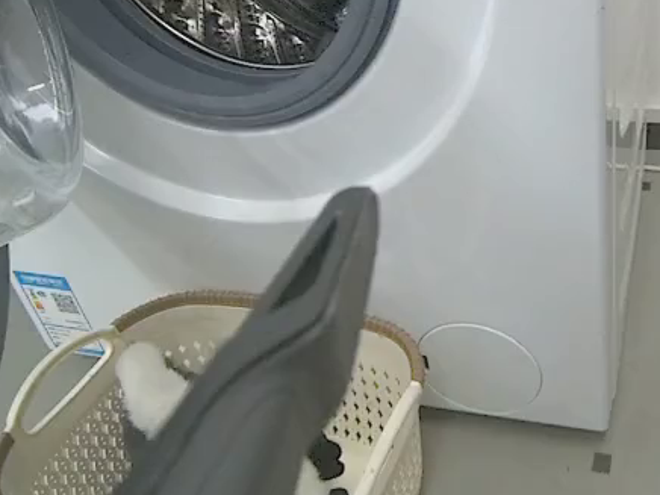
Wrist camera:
Which would the camera see as farther away: the spot at column 592, row 453 or the spot at column 306, row 280? the spot at column 592, row 453
Give the depth of the spot at column 205, row 211 relative to the camera. approximately 66.7 cm
Identify whichever of the spot at column 315, row 8 and the spot at column 127, row 252 lies farther from the camera. the spot at column 315, row 8
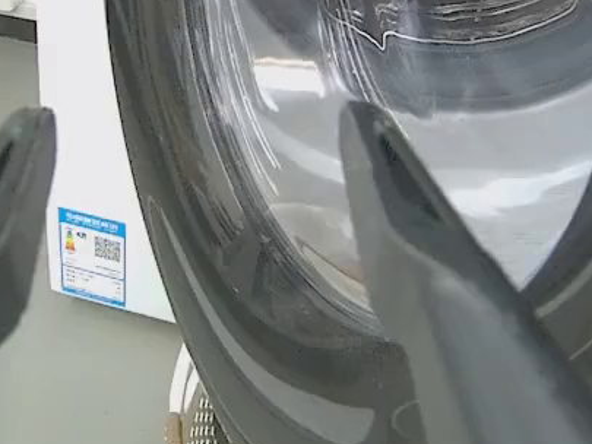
Which would the camera see as farther away: the spot at column 81, row 136 or the spot at column 18, row 6? the spot at column 18, row 6
Give the depth of the spot at column 107, row 235 relative to the camera. approximately 66.7 cm
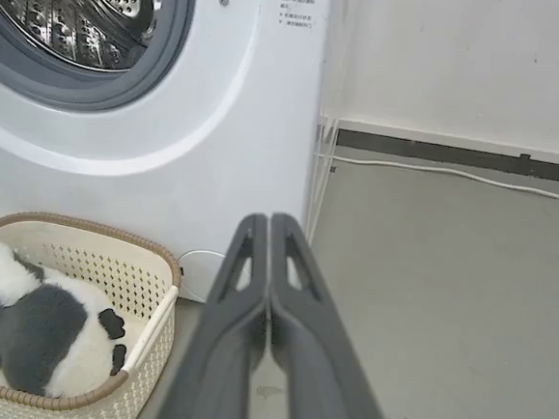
Which would the camera see as farther away: the spot at column 185, row 9 or the spot at column 171, row 218? the spot at column 171, row 218
Give the depth of the spot at column 412, row 150 relative to the camera. approximately 104.2 cm
